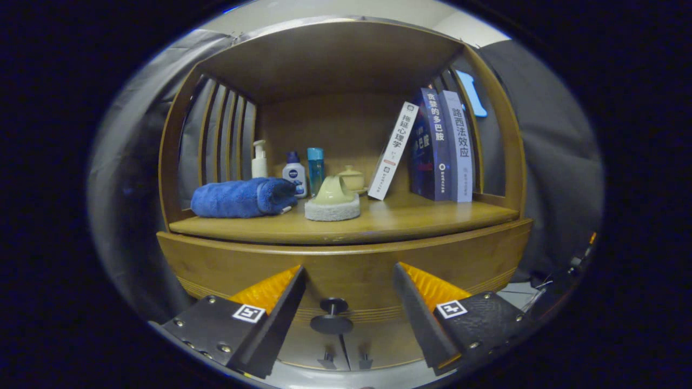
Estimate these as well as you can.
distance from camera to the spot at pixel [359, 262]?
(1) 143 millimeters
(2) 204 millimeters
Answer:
(1) 143 millimeters
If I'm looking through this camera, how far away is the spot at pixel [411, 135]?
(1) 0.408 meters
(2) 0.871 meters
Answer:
(1) 0.408 meters
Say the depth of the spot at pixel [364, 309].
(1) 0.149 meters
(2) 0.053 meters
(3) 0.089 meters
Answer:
(1) 0.149 meters
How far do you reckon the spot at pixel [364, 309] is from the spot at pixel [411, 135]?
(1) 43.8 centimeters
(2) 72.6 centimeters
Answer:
(1) 43.8 centimeters
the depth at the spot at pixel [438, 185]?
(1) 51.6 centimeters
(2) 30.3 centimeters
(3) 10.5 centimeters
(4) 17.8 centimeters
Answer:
(2) 30.3 centimeters
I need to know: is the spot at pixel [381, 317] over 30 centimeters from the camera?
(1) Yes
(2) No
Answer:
(2) No
